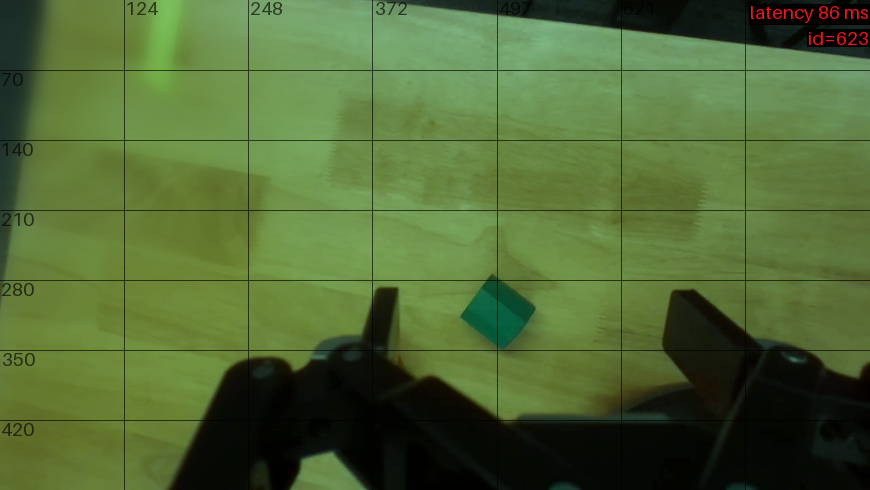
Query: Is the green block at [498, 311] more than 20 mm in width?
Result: yes
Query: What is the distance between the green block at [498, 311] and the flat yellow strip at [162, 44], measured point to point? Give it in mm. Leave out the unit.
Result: 348
